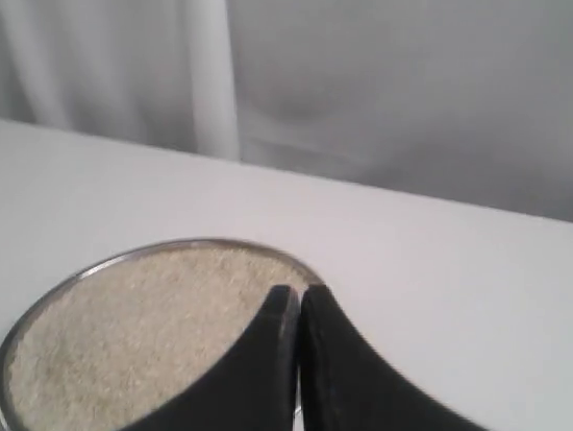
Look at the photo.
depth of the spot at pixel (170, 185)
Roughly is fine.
Seen from the camera, the spot at pixel (170, 185) lies at a depth of 67 cm.
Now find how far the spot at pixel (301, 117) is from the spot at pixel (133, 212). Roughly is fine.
The distance separating the spot at pixel (133, 212) and the spot at pixel (301, 117) is roughly 31 cm.
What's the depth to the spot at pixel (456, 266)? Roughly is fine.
In this image, the depth of the spot at pixel (456, 266) is roughly 49 cm.
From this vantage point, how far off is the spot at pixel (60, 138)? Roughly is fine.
From where the picture was taken, the spot at pixel (60, 138) is about 84 cm away.
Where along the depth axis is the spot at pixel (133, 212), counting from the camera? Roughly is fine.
In this image, the depth of the spot at pixel (133, 212) is roughly 61 cm.
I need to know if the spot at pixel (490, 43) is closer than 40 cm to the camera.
No
